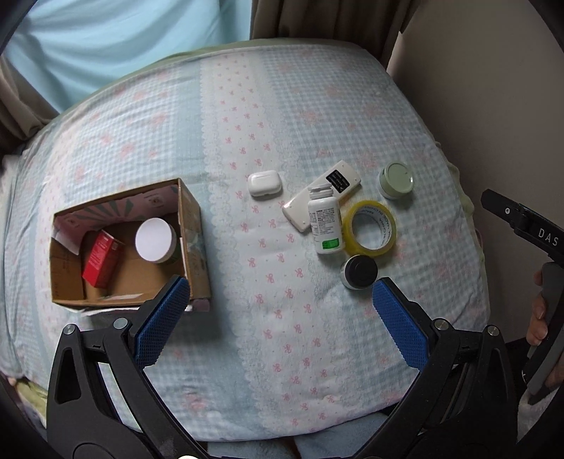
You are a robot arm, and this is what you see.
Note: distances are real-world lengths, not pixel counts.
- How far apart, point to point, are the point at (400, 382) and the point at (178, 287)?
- Roughly 42.2 centimetres
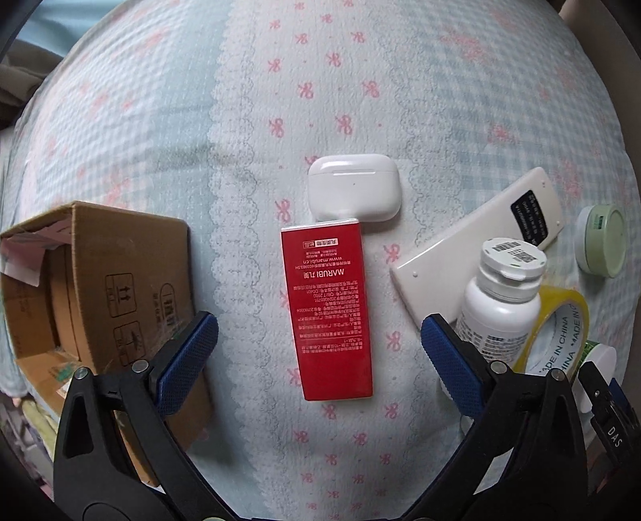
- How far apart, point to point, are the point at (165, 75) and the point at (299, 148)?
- Roughly 17.8 centimetres
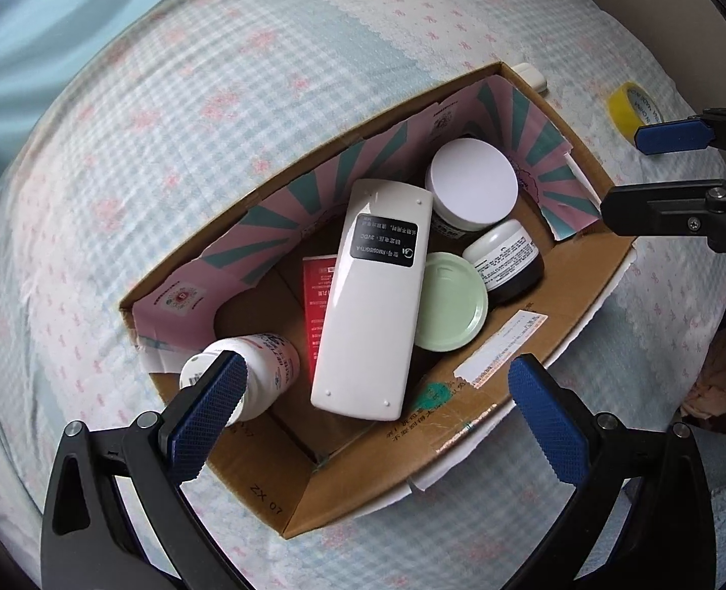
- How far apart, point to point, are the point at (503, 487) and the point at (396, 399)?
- Roughly 17.0 centimetres
